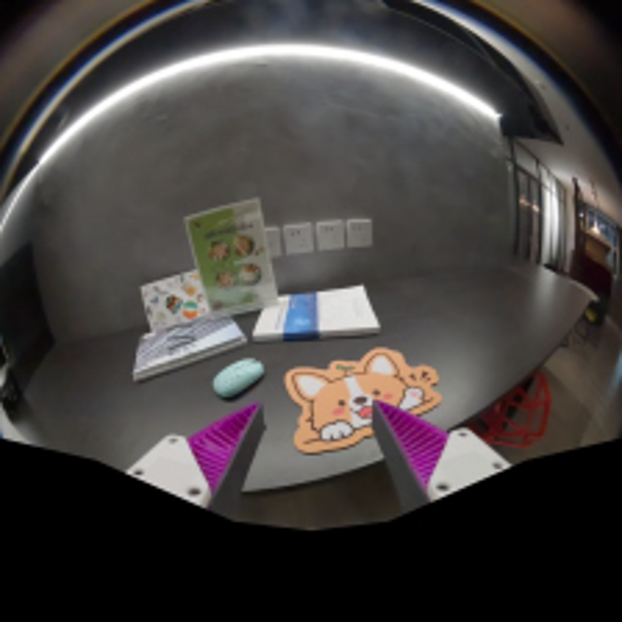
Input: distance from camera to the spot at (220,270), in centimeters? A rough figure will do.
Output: 64 centimeters.
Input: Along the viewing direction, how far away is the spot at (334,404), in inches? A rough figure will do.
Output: 15 inches or so.
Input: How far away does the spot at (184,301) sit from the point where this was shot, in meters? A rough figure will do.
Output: 0.68 meters.
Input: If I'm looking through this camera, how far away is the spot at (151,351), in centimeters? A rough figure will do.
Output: Roughly 53 centimeters from the viewpoint.
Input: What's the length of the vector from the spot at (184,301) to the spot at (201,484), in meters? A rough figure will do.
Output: Around 0.72 meters, point to point.
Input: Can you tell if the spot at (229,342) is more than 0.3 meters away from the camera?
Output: yep
